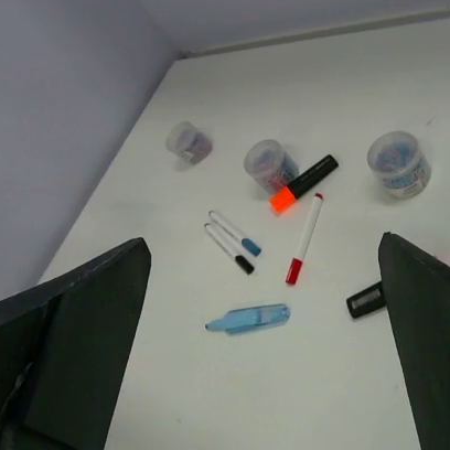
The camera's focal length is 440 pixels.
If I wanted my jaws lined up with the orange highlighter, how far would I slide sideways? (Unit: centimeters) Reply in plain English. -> About 4.1cm right, I think.
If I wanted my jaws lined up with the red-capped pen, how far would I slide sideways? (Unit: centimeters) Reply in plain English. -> About 4.9cm right, I think.
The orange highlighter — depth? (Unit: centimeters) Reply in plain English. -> Maybe 57.5cm.
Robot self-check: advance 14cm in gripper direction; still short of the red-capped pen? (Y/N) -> Y
